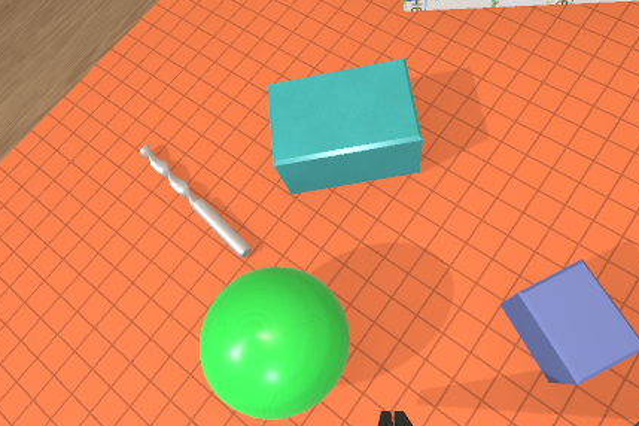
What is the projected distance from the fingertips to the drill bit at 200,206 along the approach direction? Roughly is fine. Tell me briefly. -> That'd be 4 cm.
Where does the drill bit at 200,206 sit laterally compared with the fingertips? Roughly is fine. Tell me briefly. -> Looks like 7 cm to the left.
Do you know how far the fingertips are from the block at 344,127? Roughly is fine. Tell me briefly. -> My estimate: 9 cm.
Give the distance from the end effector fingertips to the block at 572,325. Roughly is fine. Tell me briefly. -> That's about 6 cm.
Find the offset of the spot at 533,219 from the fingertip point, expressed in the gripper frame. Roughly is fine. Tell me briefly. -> 5 cm to the right, 6 cm up and 3 cm forward, relative to the hand.
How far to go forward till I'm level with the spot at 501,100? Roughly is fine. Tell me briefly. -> It's 5 cm.
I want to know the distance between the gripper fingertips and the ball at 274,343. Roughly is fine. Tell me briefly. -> roughly 5 cm
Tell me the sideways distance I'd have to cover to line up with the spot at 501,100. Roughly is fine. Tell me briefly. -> It comes to 5 cm to the right.
